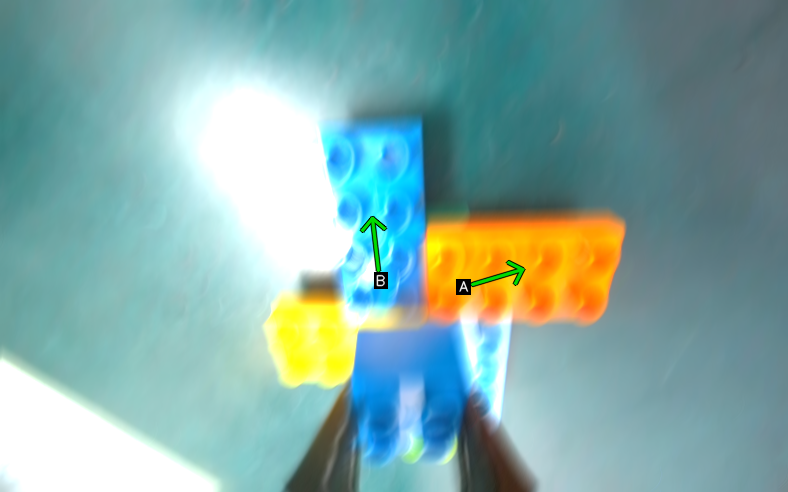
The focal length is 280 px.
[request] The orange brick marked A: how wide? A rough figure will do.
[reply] 3 centimetres
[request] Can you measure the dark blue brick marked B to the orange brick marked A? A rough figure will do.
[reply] 6 centimetres
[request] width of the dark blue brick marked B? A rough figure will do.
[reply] 3 centimetres
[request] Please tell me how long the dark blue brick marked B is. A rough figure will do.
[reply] 6 centimetres
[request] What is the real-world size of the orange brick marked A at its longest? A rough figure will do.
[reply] 6 centimetres
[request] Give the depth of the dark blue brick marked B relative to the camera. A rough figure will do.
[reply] 9 centimetres
